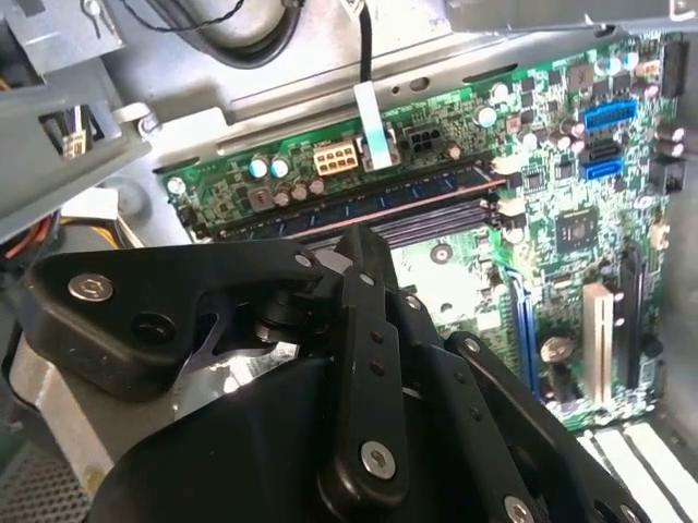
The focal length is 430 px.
Identify the one closer to the camera: the ram at (370, 204) or pixel (476, 463). Pixel (476, 463) is closer.
Identify the one closer to the camera: pixel (370, 377) or pixel (371, 16). Pixel (370, 377) is closer.
Looking at this photo, what's the depth of pixel (528, 230)? About 23 cm from the camera.
Tell me the distance from the viewpoint to pixel (200, 112). That's 20 cm.
What depth would a depth sensor at the camera report for pixel (180, 163)? 21 cm or so.
camera to pixel (638, 173) distance pls 21 cm.
